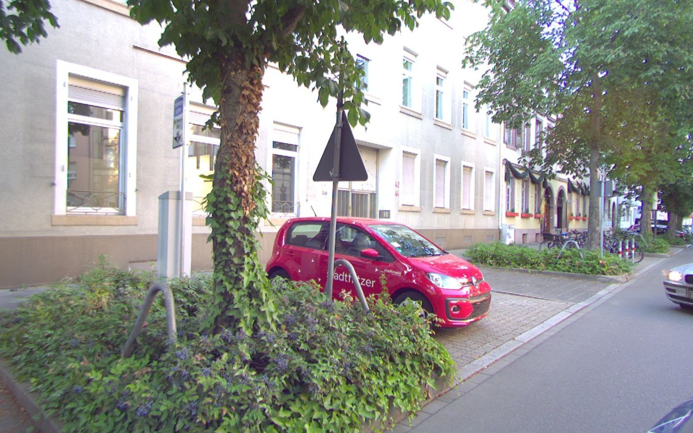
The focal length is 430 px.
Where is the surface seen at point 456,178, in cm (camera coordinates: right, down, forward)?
(472, -159, 1906)

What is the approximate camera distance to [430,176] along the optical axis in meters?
17.3

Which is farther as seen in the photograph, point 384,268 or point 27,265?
point 27,265

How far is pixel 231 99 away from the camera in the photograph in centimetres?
319

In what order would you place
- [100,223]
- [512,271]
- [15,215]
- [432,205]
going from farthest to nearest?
1. [432,205]
2. [512,271]
3. [100,223]
4. [15,215]

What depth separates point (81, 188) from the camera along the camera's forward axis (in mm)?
7564

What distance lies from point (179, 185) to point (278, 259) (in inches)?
1187

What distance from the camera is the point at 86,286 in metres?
4.79

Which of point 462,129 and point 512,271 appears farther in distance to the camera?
point 462,129

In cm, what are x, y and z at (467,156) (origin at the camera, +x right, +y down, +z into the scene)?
(540, -261, 1986)

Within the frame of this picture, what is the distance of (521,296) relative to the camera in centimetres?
874

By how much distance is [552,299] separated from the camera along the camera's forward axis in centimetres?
853

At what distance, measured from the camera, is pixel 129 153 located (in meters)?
8.23

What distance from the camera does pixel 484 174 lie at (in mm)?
21264

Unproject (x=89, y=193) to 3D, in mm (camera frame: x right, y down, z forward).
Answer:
(-4884, -417, 7876)

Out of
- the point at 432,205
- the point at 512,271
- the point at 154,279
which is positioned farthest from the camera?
the point at 432,205

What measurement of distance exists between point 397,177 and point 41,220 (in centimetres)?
1108

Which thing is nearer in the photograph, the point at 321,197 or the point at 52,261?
the point at 52,261

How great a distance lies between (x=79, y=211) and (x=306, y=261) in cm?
452

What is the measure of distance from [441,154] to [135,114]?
1255cm

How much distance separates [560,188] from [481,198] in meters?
13.4

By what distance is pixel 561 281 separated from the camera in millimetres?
11024

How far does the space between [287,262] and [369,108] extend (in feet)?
13.5
